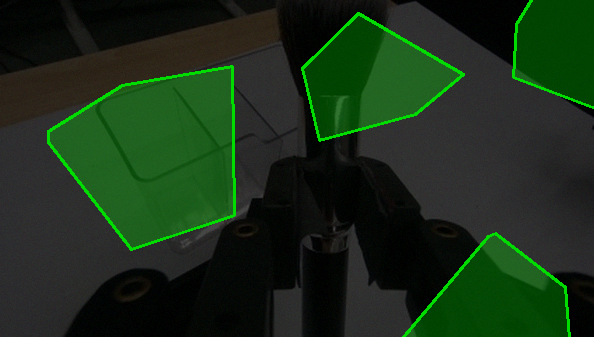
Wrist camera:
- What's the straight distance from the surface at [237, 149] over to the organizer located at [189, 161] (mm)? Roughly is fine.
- Straight line: 26mm.
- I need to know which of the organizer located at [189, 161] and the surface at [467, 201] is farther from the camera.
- Looks like the surface at [467, 201].
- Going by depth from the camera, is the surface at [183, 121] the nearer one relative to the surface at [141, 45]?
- yes
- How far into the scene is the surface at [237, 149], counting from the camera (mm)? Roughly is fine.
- Roughly 164mm from the viewpoint.
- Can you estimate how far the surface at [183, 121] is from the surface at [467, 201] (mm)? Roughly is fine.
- Estimated: 267mm.
